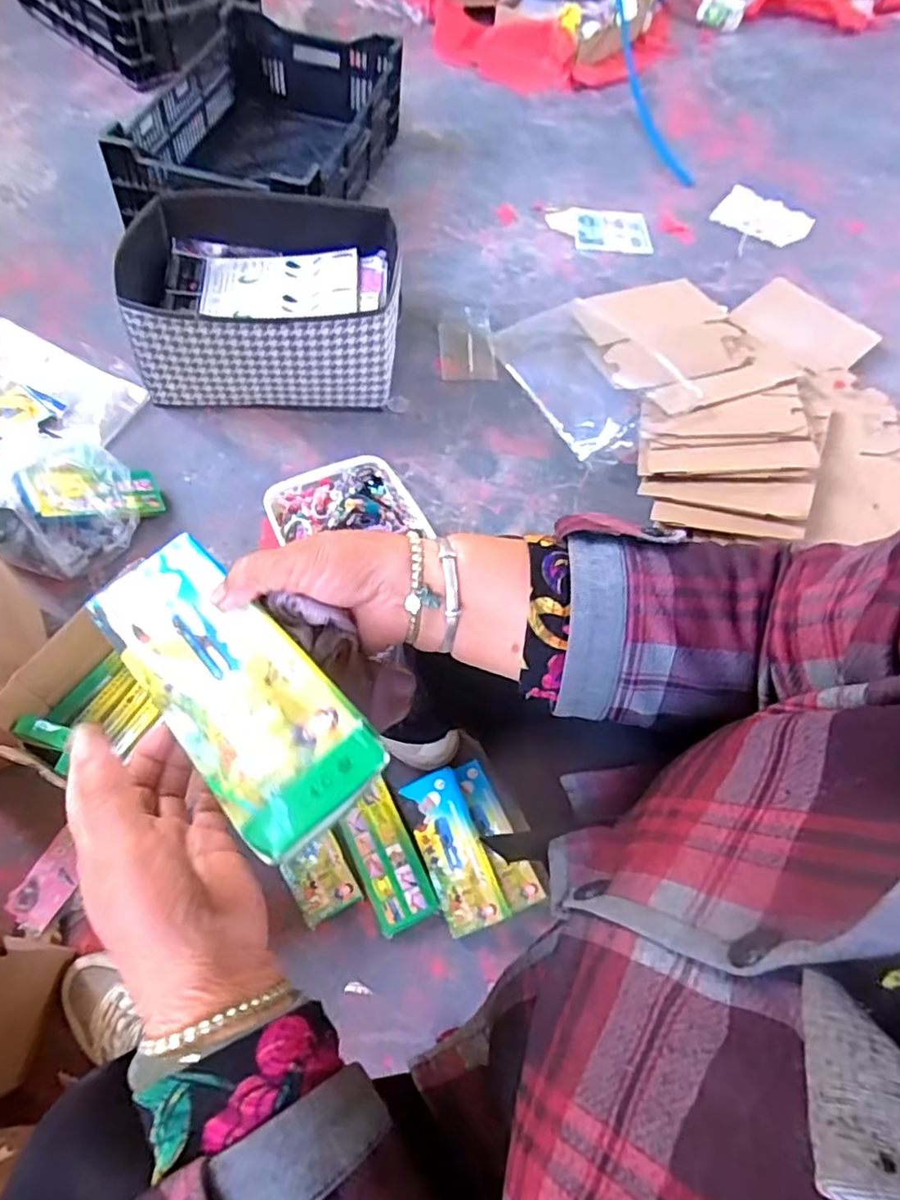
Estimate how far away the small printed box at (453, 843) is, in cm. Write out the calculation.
Edge pixels: (422, 775), (484, 930)
True size ≈ 19.7 cm
Size in pixels = sqrt((484 - 422)^2 + (930 - 775)^2) = 167 px
Focal length ≈ 630 px
Distance from the camera = focal length * true size / size in pixels = 630 * 19.7 / 167 = 74.3 cm
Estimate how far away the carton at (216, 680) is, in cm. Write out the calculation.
Edge pixels: (138, 564), (336, 823)
True size ≈ 16.5 cm
Size in pixels = sqrt((336 - 138)^2 + (823 - 564)^2) = 326 px
Distance from the camera = focal length * true size / size in pixels = 630 * 16.5 / 326 = 31.9 cm
